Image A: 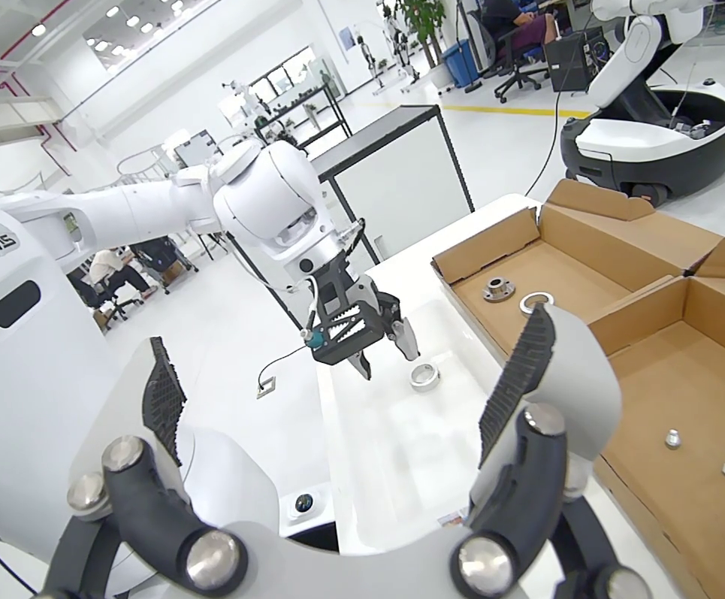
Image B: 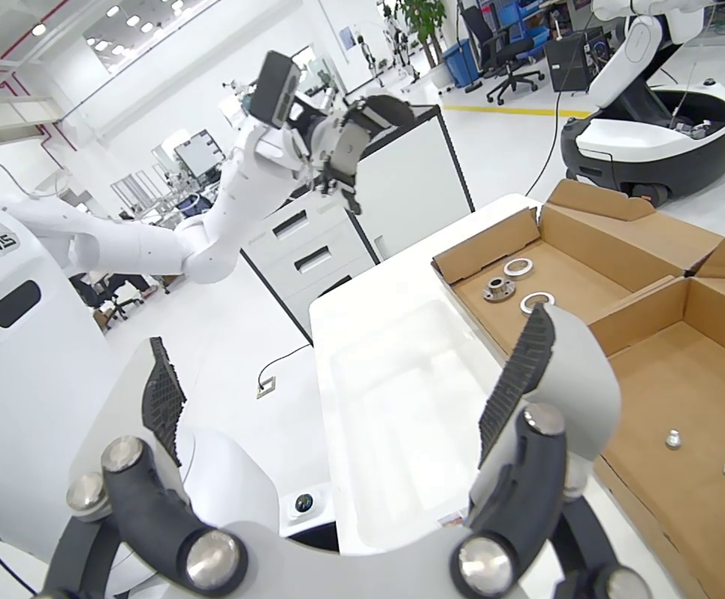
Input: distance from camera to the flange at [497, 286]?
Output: 0.63 m.
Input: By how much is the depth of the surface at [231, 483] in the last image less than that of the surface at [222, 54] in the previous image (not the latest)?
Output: 5.22 m.
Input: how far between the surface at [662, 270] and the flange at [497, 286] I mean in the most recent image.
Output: 0.24 m.
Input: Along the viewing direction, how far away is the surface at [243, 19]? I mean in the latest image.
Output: 5.54 m.
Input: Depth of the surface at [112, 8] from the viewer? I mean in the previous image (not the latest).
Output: 5.29 m.
